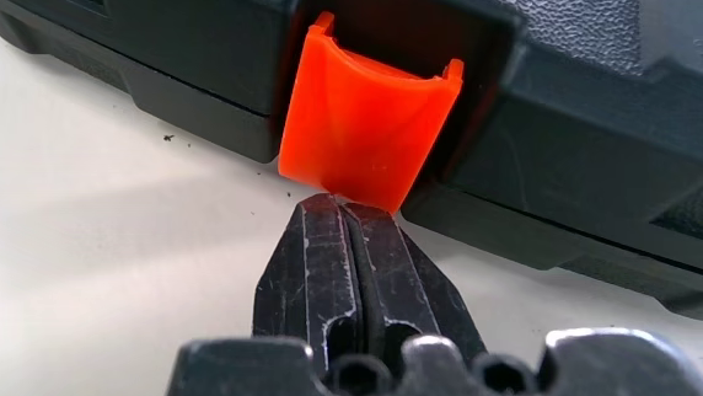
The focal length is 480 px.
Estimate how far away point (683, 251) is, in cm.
8.9
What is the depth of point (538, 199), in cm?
8.9
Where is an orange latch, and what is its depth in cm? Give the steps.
Location: (365, 121)
Edges: (294, 90), (434, 141)
Size in pixels = √((434 − 294)² + (141 − 90)²) = 149 px
True size ≈ 2.6 cm
Depth = focal length × true size ÷ size in pixels = 480 × 2.6 ÷ 149 = 8.4 cm
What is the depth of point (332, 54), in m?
0.08
